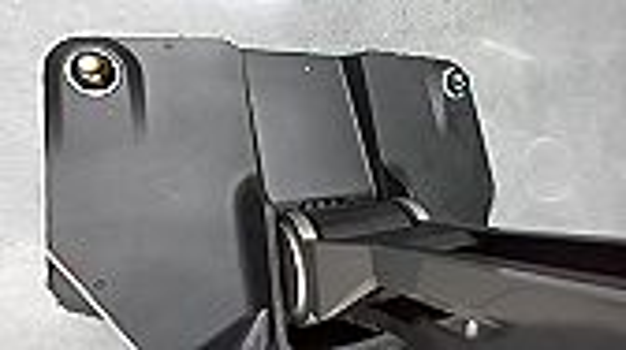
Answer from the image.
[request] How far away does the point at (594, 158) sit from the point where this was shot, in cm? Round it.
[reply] 127 centimeters
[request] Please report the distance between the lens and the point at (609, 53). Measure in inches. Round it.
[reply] 53 inches
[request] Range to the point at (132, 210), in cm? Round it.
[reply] 38 centimeters
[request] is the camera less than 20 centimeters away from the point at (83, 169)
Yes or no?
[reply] No
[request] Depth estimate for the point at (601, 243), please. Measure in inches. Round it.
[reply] 8 inches
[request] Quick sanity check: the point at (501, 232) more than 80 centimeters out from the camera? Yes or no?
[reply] No
